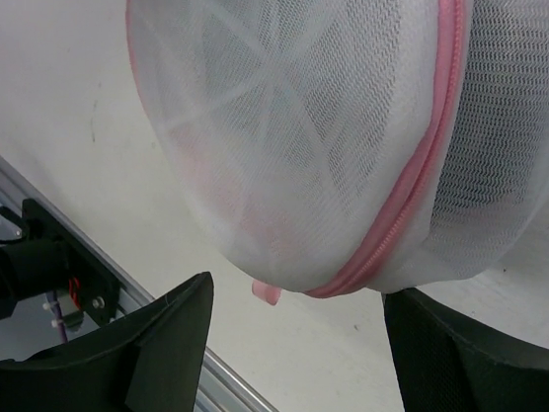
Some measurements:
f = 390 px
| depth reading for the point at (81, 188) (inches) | 17 |
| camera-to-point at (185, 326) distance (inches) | 4 |
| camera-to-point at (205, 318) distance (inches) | 5 |
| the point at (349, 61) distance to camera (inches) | 4 |
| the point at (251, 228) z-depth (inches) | 5 |
